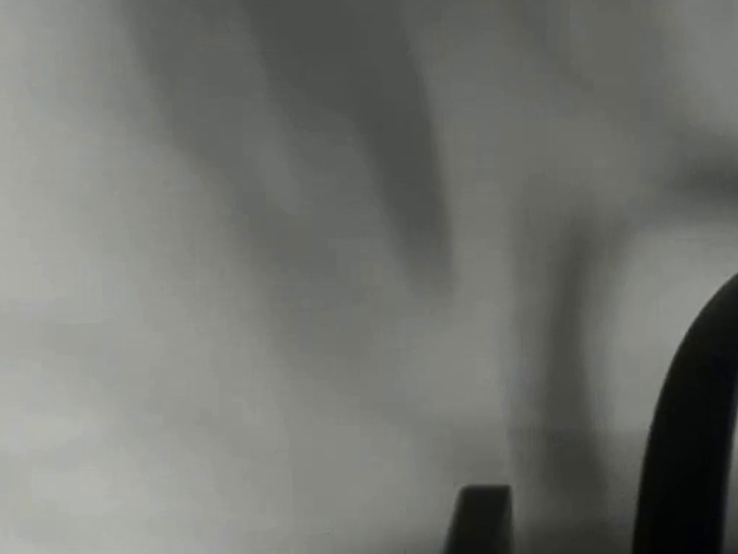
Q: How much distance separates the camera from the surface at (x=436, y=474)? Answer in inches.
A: 9.8 in
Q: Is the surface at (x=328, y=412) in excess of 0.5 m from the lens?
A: No
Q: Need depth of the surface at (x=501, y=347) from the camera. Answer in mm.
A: 234 mm
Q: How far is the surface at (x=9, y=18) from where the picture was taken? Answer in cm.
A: 19.9 cm
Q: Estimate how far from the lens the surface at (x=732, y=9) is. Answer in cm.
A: 20.5 cm
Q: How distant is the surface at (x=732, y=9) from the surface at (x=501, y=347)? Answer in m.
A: 0.085 m
